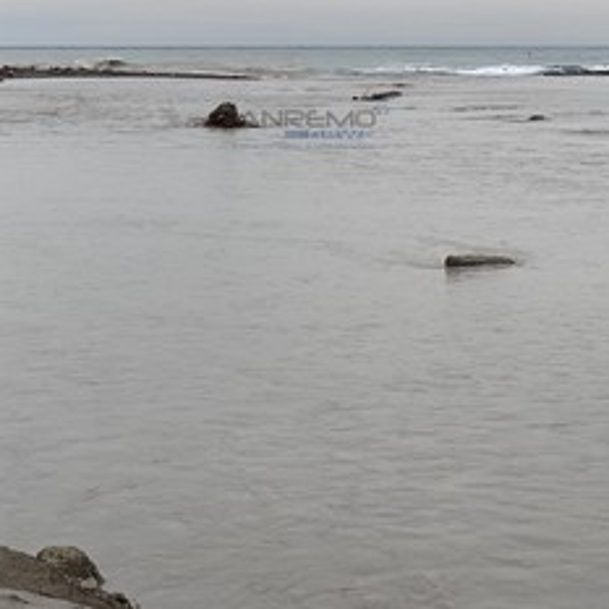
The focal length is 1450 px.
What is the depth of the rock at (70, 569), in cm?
835.2
